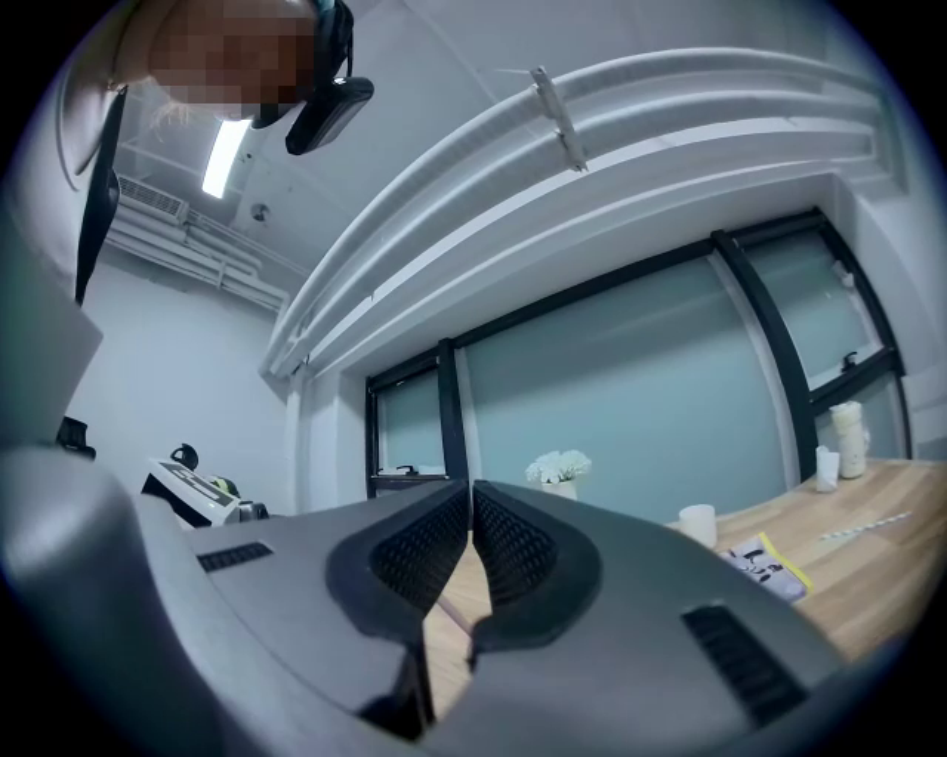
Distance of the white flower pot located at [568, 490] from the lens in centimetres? 40.7 cm.
